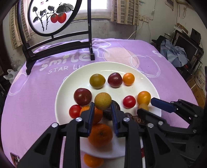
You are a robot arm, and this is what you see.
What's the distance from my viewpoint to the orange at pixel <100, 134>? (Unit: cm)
~11.0 centimeters.
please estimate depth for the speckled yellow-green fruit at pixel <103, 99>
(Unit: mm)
~111 millimeters.
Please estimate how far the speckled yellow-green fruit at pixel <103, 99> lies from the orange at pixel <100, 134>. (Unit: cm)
~5.9 centimeters.
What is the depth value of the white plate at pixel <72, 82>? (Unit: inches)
~8.1 inches.
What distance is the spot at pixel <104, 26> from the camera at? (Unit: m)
~0.772 meters.
